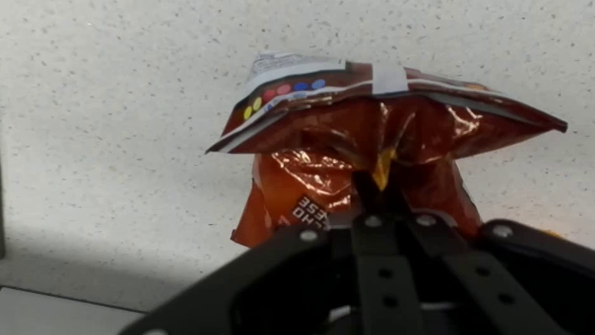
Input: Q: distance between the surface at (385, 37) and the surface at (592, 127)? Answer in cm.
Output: 16.4
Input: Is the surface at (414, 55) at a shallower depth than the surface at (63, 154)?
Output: yes
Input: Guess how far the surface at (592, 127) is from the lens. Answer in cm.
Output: 32.9
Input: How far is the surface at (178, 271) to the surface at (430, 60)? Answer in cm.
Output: 27.9
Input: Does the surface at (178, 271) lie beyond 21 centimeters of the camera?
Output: yes
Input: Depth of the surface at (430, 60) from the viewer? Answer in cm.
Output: 30.3
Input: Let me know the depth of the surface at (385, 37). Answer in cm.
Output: 29.5
